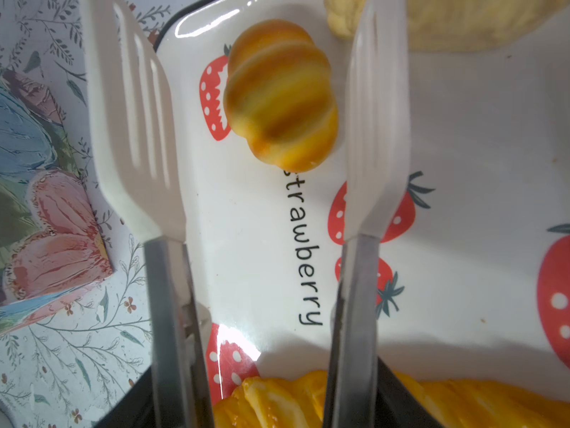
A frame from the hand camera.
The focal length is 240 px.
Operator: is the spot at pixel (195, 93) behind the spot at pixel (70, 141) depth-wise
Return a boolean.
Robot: false
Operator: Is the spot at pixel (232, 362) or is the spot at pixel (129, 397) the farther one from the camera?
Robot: The spot at pixel (232, 362) is more distant.
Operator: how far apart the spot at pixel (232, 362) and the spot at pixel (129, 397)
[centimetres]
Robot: Straight line: 14.0 centimeters.
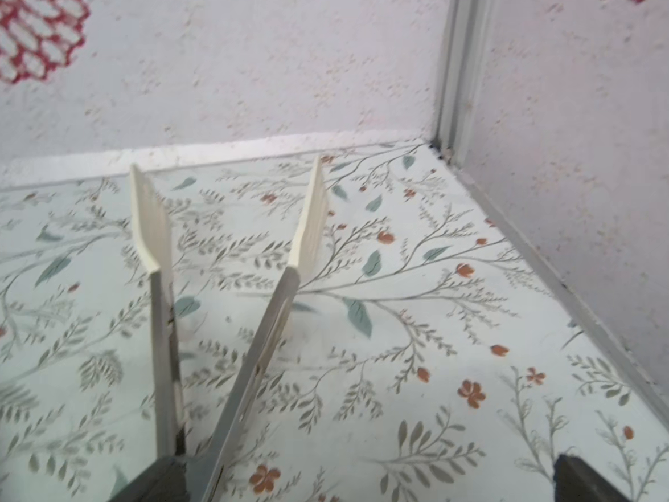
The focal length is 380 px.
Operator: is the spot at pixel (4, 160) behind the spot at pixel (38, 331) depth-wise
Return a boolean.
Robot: true
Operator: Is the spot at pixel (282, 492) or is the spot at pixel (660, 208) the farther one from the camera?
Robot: The spot at pixel (660, 208) is more distant.
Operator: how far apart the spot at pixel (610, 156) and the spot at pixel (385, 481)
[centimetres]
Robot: Straight line: 28.8 centimeters.
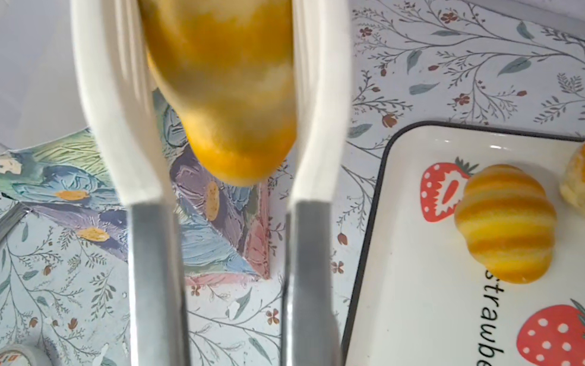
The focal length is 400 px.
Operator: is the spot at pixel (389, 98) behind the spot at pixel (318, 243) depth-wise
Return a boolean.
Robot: true
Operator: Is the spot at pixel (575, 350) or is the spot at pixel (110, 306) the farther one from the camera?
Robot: The spot at pixel (110, 306) is more distant.
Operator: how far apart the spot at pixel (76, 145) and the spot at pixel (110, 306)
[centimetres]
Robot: Straight line: 29.5 centimeters.
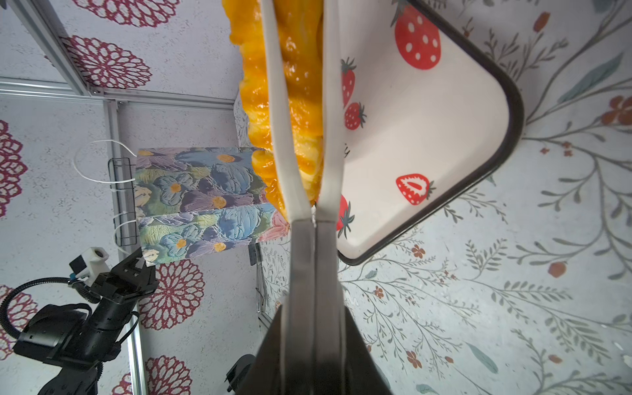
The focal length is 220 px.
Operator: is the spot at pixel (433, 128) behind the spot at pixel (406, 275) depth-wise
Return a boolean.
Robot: false
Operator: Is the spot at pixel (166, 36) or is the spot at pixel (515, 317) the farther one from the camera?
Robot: The spot at pixel (166, 36) is more distant.
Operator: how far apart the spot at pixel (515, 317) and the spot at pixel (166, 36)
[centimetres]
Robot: Straight line: 77.9 centimeters.
